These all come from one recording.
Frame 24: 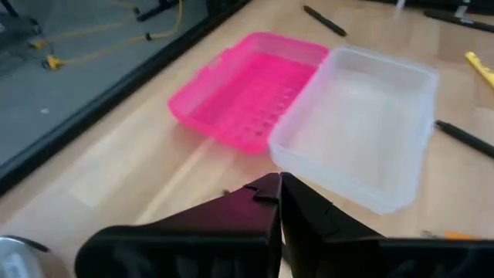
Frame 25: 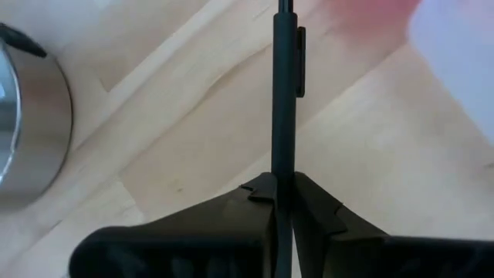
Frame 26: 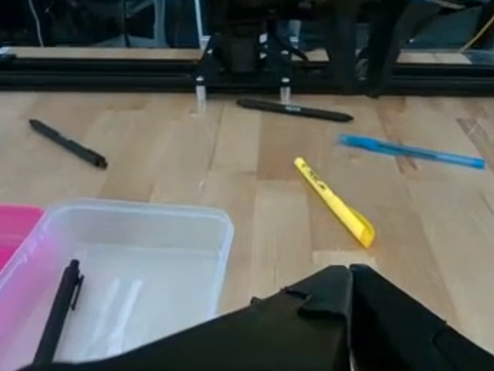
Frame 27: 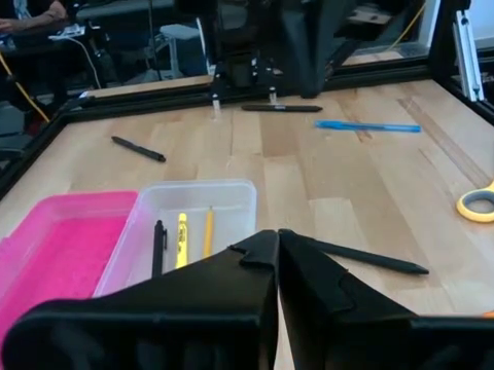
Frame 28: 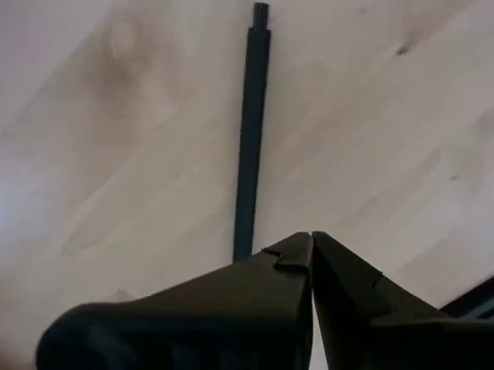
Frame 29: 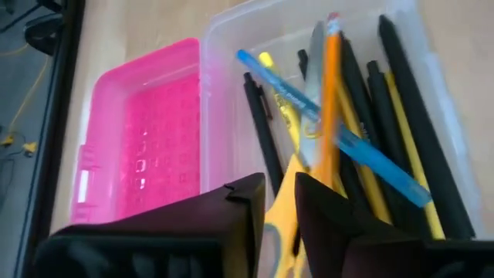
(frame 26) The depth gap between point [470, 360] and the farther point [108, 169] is 40.3 cm.
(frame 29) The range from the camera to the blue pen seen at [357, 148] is 14.2 cm.
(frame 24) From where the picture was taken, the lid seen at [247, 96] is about 34.1 cm away.
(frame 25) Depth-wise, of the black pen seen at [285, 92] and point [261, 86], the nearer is the black pen seen at [285, 92].
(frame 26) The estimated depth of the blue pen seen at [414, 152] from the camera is 47.4 cm.
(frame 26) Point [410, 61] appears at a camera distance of 66.4 cm.
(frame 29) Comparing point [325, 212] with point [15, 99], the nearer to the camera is point [325, 212].
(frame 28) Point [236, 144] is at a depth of 15.7 cm.
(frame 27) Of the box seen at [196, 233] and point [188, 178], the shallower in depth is the box seen at [196, 233].
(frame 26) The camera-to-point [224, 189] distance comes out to 42.8 cm.
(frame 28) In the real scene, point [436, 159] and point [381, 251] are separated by 5.7 cm, point to point.
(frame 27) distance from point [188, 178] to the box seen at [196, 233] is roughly 11.5 cm
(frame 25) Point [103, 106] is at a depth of 15.6 cm.
